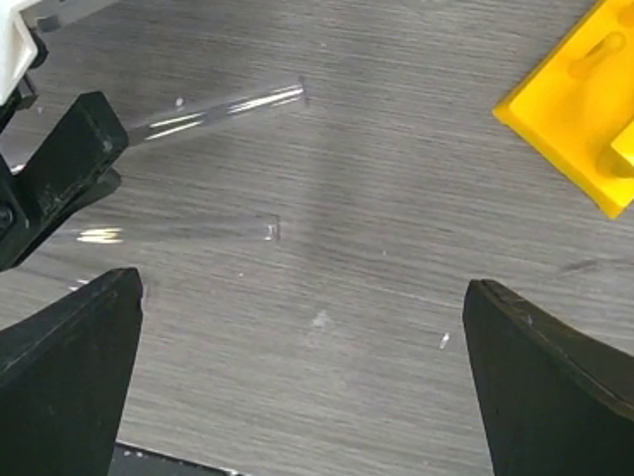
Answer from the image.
<question>Less than 27 cm between the lens and the surface at (94, 215)? Reply YES or NO.</question>
<answer>NO.</answer>
<question>Checking: how far is the surface at (62, 109) from my camera right now?</question>
<answer>36.1 cm.</answer>
<question>Is the surface at (384, 436) at less than 60 cm from the camera? Reply YES or NO.</question>
<answer>YES.</answer>
<question>Of the surface at (313, 22) and the surface at (99, 305), which one is farther from the camera?</question>
<answer>The surface at (313, 22).</answer>
<question>how far is the surface at (413, 22) from the surface at (303, 317) in real life</question>
<answer>16.1 cm.</answer>
